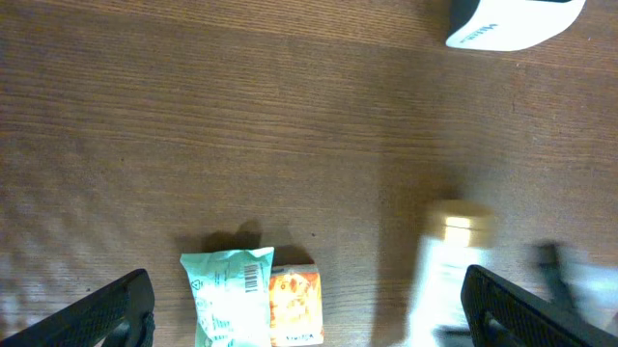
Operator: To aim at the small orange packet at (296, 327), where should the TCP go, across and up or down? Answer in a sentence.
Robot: The horizontal and vertical correction to target the small orange packet at (296, 327) is 1.3cm left and 18.7cm down.
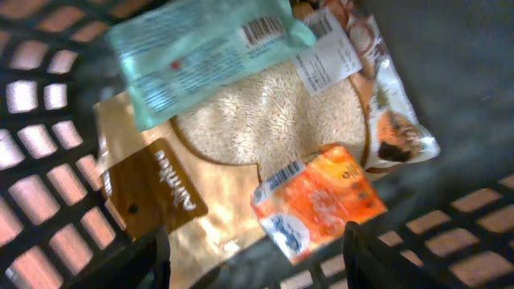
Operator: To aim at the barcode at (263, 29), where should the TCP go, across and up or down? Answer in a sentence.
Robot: The horizontal and vertical correction to target the barcode at (263, 29) is 0.4cm right and 6.6cm up.
